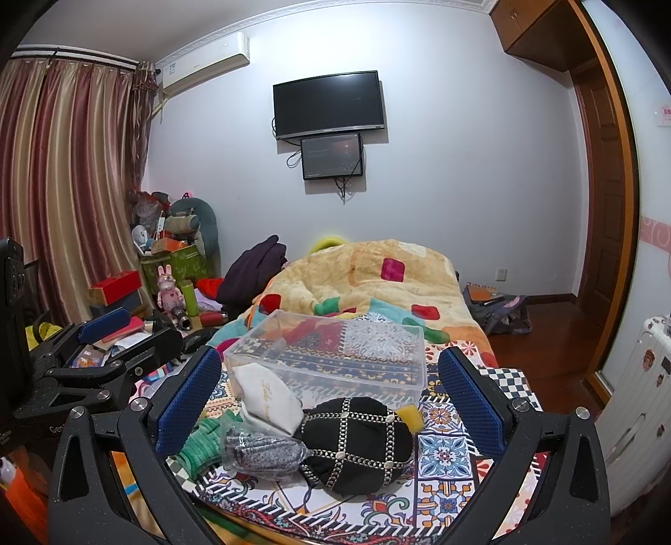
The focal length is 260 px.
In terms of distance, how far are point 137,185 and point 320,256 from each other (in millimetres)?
1929

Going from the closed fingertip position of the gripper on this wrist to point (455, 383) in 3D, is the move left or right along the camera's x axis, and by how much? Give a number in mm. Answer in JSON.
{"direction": "right", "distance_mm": 51}

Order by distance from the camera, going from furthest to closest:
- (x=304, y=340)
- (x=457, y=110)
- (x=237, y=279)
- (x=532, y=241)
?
1. (x=532, y=241)
2. (x=457, y=110)
3. (x=237, y=279)
4. (x=304, y=340)

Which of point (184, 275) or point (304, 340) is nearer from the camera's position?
point (304, 340)

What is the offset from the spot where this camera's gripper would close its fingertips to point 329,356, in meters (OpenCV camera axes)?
(0.001, 0.101, 0.312)

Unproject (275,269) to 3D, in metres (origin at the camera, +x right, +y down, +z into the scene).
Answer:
(-0.226, -0.036, 1.095)

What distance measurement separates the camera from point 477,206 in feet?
4.964

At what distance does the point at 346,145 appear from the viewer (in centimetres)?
148.1

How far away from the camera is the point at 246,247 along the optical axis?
1.918 metres

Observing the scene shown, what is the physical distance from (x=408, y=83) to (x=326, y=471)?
193.7 centimetres

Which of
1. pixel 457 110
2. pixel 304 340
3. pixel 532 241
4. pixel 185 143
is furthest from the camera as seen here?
pixel 185 143

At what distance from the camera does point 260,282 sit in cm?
102.2

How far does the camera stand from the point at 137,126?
1485 millimetres

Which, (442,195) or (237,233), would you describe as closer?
(442,195)

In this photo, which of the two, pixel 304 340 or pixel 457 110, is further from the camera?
pixel 457 110

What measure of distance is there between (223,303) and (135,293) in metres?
0.543

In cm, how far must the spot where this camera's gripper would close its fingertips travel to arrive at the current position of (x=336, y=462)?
14.3

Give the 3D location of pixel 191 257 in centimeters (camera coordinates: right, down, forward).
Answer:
(-98.0, -15.1, 167.5)

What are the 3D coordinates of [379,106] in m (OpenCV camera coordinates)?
(0.323, -1.087, 1.361)

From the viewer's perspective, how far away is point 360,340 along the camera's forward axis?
0.451 meters

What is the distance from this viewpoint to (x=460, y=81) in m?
1.224

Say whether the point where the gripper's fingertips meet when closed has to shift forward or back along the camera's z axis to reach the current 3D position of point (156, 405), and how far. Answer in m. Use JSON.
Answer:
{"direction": "back", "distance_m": 0.065}

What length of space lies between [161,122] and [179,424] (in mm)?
2624

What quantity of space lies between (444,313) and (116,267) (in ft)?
6.655

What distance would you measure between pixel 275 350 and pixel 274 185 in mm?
1533

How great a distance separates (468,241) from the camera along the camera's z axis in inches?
63.32

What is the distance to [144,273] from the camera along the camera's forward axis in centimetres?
159.4
